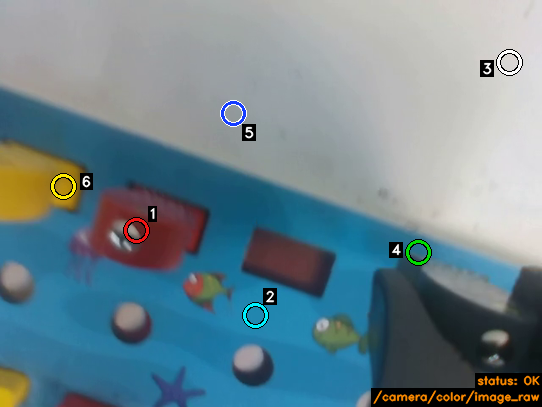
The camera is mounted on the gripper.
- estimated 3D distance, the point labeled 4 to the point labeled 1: 82 millimetres
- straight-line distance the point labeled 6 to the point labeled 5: 53 millimetres
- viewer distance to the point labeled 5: 152 millimetres
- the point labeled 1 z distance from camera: 117 millimetres
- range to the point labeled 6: 147 millimetres
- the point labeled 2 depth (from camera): 155 millimetres
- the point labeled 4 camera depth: 150 millimetres
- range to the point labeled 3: 145 millimetres
